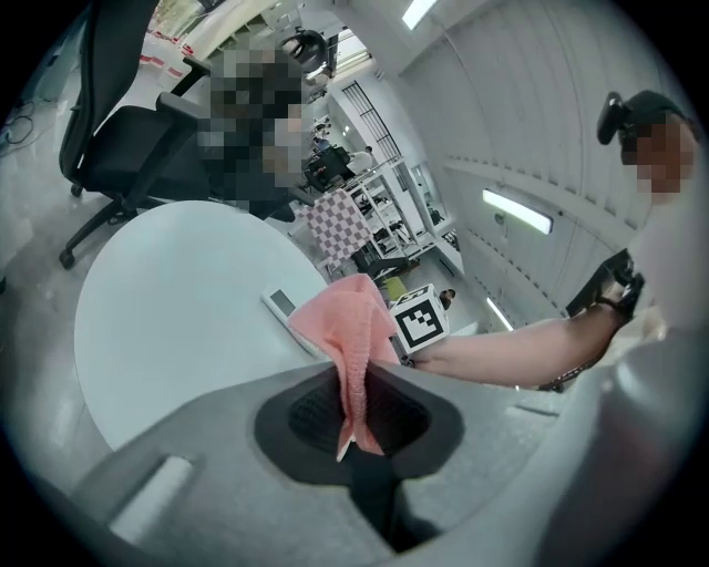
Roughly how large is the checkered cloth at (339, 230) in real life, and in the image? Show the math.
Physical size ≈ 70.1 cm
Edges: (319, 198), (354, 252)
Size in pixels = √((354 - 319)² + (252 - 198)²) = 64 px
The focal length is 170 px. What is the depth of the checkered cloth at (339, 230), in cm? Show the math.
Depth = focal length · physical size / size in pixels = 170 · 70.1 / 64 = 186.2 cm
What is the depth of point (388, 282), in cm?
400.1
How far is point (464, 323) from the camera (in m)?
4.297
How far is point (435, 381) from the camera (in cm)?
6.4
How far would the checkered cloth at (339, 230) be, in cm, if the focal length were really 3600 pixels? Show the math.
Depth = focal length · physical size / size in pixels = 3600 · 70.1 / 64 = 3943.1 cm
